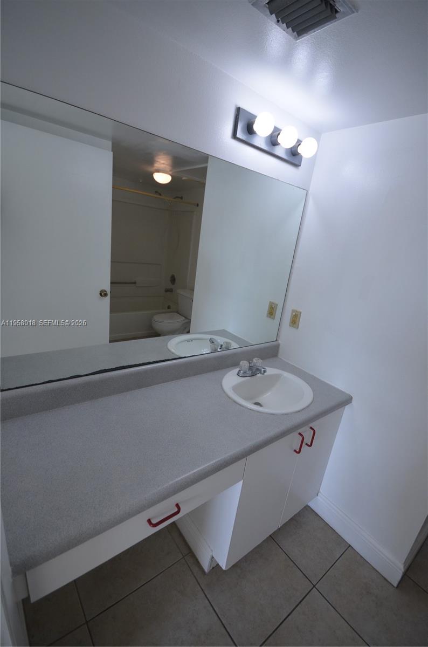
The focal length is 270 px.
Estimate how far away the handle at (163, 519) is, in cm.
81.9
